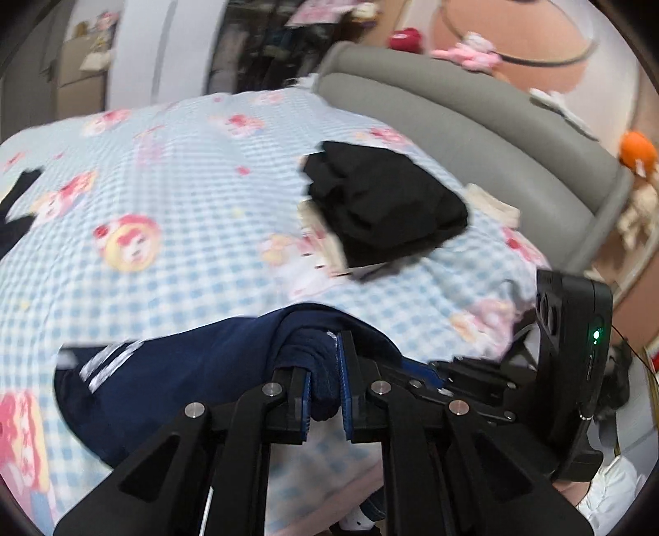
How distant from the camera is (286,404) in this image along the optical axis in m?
0.075

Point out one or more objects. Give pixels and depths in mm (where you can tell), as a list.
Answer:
- navy garment [172,383]
- bed [198,173]: 476 mm

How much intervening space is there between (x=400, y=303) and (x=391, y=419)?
29.9cm

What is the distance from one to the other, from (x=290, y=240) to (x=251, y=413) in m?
0.370

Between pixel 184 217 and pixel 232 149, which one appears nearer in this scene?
pixel 184 217

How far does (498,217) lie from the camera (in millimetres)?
504

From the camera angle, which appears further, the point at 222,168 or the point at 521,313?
the point at 222,168

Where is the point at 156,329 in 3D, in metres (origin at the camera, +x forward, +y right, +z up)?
(0.237, -0.186, -0.062)

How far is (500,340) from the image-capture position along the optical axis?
1.046ft

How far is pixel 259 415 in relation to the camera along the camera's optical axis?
65 millimetres

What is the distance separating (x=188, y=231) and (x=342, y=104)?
101.4cm

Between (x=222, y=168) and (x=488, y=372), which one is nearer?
(x=488, y=372)

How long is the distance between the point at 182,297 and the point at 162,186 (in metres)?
0.283

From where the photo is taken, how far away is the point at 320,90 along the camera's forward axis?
3.621 feet

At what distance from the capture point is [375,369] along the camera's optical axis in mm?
90

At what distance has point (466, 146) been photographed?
2.109 feet

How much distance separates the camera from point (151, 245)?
316mm

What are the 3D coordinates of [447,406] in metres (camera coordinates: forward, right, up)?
(0.065, 0.039, -0.041)
